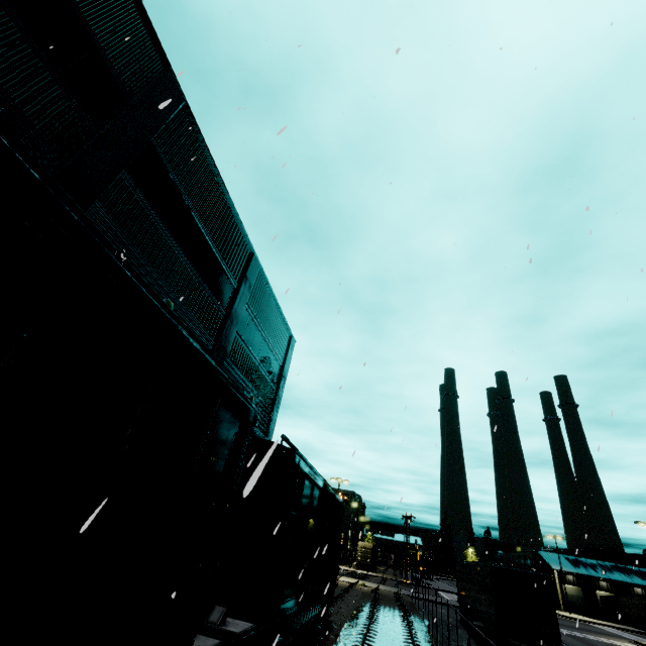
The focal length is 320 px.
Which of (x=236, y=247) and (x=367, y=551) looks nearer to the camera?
(x=236, y=247)

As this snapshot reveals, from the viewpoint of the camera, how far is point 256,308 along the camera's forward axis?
17.9 meters

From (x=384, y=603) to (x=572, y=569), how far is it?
166ft

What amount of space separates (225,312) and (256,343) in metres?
4.06

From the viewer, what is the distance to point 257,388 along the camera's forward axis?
18.4 m

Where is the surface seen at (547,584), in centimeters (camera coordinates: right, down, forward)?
(1088, 1268, 1564)

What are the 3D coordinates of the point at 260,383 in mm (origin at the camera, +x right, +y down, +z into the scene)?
(-3610, 3492, 18781)

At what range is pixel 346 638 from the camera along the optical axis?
44.3 ft

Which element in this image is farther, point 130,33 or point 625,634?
point 625,634

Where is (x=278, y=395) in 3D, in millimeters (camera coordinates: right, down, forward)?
(-2914, 4682, 20953)

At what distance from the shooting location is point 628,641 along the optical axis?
105ft

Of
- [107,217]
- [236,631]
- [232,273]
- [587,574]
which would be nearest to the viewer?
[236,631]

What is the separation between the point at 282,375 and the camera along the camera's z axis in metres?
21.6

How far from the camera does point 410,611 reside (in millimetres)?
23047

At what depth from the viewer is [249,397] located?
17031mm

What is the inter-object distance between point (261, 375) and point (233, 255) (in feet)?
23.8

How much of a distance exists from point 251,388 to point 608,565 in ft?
249

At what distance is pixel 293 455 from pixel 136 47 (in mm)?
12490

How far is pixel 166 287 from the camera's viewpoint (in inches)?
432

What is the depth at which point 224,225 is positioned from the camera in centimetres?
1444

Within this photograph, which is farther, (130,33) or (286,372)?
(286,372)

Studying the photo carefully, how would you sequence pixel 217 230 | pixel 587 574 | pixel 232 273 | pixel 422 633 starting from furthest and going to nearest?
pixel 587 574
pixel 422 633
pixel 232 273
pixel 217 230

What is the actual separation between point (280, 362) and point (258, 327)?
423 cm
